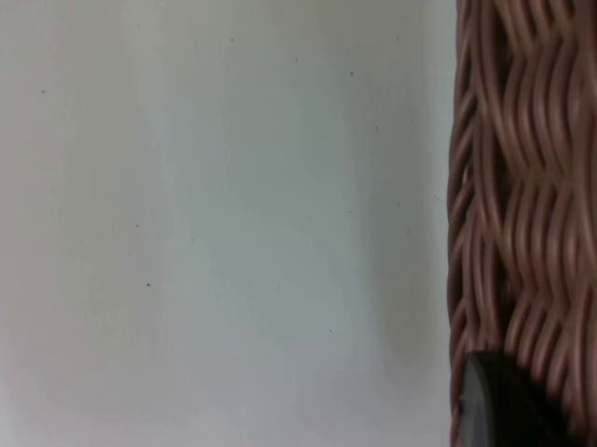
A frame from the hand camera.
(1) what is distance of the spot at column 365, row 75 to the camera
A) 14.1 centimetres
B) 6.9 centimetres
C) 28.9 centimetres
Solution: C
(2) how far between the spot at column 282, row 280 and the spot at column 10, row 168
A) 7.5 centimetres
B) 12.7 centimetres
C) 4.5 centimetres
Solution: B
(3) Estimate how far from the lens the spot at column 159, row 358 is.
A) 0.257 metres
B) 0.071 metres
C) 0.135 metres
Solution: A
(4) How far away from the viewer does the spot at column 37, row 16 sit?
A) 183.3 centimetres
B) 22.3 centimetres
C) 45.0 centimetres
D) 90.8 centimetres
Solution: B
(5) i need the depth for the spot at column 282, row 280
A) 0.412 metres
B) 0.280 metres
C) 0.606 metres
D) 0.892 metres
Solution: B
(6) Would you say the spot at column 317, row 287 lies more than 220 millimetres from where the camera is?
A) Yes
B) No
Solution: A
